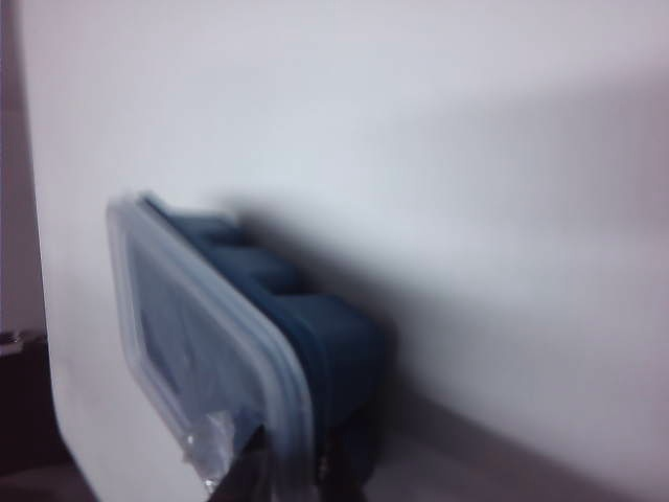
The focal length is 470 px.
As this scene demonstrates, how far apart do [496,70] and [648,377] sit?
61mm

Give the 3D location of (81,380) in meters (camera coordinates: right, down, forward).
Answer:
(-0.208, 0.105, 0.384)

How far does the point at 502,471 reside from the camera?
0.324 feet

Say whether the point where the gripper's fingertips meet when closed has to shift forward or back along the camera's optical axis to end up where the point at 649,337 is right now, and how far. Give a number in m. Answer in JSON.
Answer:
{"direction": "back", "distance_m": 0.019}

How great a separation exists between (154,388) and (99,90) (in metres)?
0.209

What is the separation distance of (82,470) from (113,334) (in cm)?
18.3

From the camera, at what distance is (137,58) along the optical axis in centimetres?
23.7

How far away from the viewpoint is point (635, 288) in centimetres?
7.8

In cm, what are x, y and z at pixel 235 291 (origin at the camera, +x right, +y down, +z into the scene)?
(-2.4, 1.0, 11.0)

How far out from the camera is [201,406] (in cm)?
12.9

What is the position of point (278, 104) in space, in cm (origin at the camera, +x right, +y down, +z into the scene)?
(-1.9, -4.6, 14.9)

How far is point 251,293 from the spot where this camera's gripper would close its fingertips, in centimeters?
3.3

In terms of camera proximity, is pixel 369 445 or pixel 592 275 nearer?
pixel 592 275

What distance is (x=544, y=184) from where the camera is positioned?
0.087 m

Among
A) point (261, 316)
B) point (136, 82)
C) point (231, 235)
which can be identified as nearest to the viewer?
point (261, 316)

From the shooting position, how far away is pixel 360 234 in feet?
0.412

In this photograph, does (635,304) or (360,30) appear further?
(360,30)

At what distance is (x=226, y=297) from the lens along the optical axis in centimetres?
11.0

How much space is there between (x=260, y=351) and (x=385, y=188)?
5.0cm

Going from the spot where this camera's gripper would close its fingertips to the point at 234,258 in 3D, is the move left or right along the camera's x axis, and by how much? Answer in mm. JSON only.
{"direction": "left", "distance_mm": 21}

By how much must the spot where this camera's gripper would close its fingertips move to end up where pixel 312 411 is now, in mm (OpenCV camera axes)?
(3, -6, -4)

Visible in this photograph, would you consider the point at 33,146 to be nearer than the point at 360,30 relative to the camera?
No

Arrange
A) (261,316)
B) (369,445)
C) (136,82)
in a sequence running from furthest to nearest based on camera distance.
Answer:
1. (136,82)
2. (369,445)
3. (261,316)

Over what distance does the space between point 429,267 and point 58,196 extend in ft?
1.265

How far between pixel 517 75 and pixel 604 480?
7.4 cm

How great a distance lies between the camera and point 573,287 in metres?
0.085

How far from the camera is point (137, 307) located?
159mm
